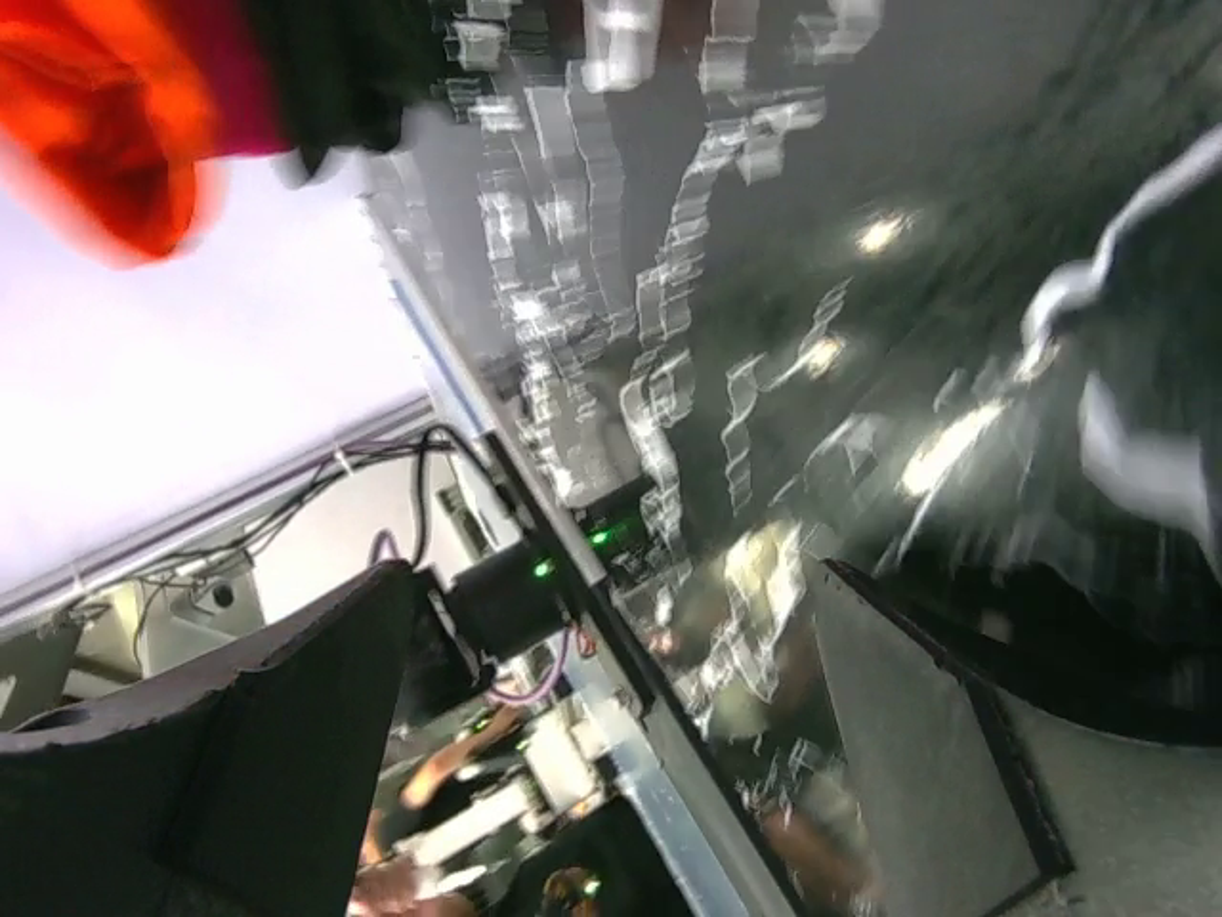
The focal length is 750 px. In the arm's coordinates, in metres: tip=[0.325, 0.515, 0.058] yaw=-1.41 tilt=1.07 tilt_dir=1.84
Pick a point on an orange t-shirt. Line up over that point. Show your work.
Orange t-shirt: at (107, 106)
Spot straight below the gripper: (799, 468)
Error right in the image: about -0.171 m
Error up in the image: about 0.029 m
Image right, in the arm's axes = (cos(yaw), sin(yaw)) = (cos(-1.41), sin(-1.41)) = (0.160, -0.987)
Image up, in the arm's axes = (-sin(yaw), cos(yaw)) = (0.987, 0.160)
Move = error right * image right + error up * image up = -0.171 * (0.160, -0.987) + 0.029 * (0.987, 0.160) = (0.001, 0.173) m
Target = tip + move = (0.325, 0.515) + (0.001, 0.173) = (0.326, 0.688) m
Length of the move = sqrt(0.001^2 + 0.173^2) = 0.173 m
Lined up already (within 0.02 m)? 0.173 >= 0.02, so no
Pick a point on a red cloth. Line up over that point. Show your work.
Red cloth: at (243, 104)
Spot straight below the gripper: (799, 468)
Error right in the image: about -0.176 m
Error up in the image: about 0.017 m
Image right, in the arm's axes = (cos(yaw), sin(yaw)) = (cos(-1.41), sin(-1.41)) = (0.160, -0.987)
Image up, in the arm's axes = (-sin(yaw), cos(yaw)) = (0.987, 0.160)
Move = error right * image right + error up * image up = -0.176 * (0.160, -0.987) + 0.017 * (0.987, 0.160) = (-0.011, 0.176) m
Target = tip + move = (0.325, 0.515) + (-0.011, 0.176) = (0.314, 0.691) m
Length of the move = sqrt((-0.011)^2 + 0.176^2) = 0.176 m
Lined up already (within 0.02 m)? 0.176 >= 0.02, so no
